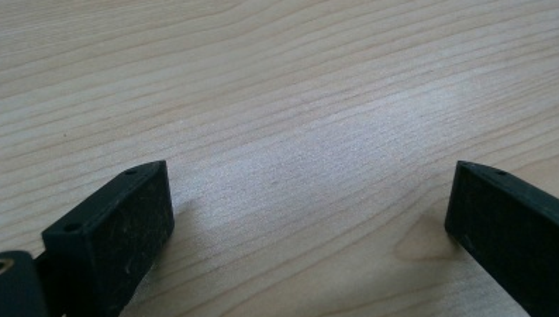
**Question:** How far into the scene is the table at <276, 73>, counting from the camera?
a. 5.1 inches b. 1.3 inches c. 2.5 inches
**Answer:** a.

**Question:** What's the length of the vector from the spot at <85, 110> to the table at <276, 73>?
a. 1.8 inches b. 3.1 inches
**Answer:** b.

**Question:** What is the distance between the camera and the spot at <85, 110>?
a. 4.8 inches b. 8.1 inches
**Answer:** a.

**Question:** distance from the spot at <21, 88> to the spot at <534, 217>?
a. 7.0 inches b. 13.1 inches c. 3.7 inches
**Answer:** a.

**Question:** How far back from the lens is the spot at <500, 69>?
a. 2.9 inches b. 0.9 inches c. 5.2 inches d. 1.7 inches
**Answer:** c.

